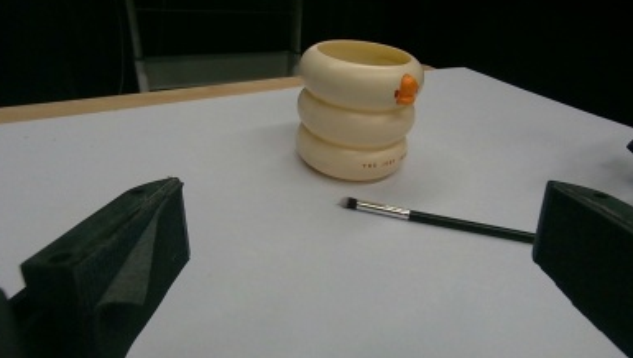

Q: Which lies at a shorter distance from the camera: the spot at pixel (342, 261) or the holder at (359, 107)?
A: The spot at pixel (342, 261)
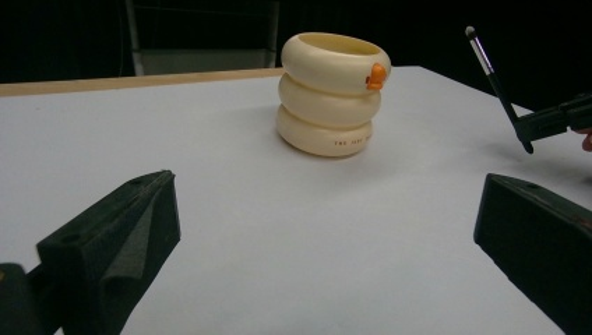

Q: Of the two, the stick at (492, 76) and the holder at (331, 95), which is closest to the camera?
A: The holder
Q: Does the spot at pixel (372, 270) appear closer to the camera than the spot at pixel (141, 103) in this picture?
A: Yes
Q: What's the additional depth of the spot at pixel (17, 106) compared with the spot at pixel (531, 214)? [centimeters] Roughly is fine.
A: 24 cm
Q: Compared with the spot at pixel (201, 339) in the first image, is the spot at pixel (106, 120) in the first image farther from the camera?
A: Yes
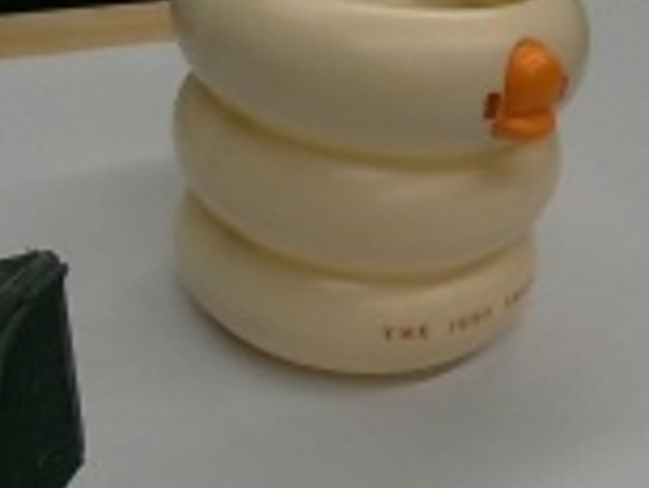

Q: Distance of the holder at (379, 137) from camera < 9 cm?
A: No
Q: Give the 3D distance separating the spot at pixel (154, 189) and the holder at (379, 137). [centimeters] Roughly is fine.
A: 14 cm
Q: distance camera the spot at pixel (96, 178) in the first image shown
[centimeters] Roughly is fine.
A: 29 cm
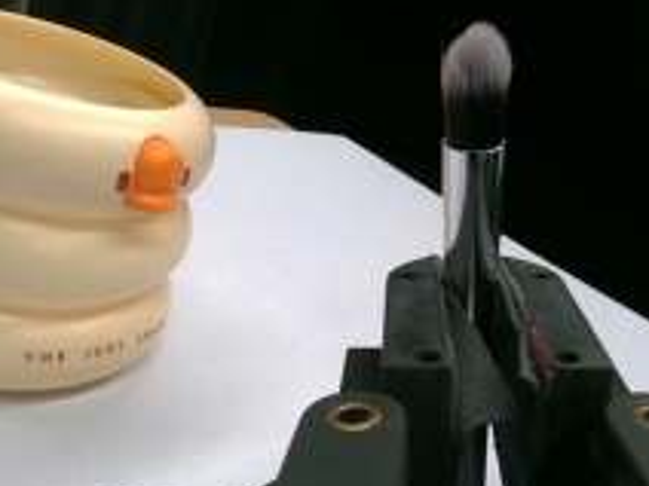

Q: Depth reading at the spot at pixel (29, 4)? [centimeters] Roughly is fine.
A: 172 cm
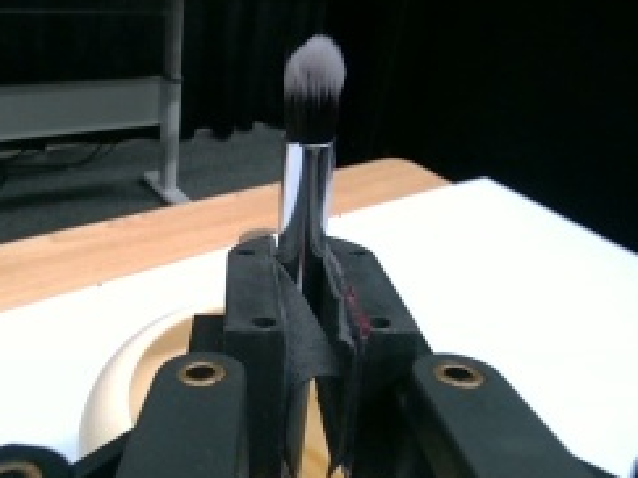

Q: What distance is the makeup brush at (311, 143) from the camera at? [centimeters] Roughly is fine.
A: 9 cm
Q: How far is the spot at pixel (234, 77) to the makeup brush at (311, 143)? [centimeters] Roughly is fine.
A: 227 cm
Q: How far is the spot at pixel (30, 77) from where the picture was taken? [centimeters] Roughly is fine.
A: 148 cm
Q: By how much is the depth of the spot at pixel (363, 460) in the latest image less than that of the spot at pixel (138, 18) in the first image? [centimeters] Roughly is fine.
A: 141 cm
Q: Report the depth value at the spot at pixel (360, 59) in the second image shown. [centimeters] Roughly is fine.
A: 25 cm
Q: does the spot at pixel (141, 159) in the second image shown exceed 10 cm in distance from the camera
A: Yes
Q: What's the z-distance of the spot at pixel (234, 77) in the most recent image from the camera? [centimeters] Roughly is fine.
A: 225 cm
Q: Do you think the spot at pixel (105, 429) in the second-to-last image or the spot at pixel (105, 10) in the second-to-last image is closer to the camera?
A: The spot at pixel (105, 429) in the second-to-last image
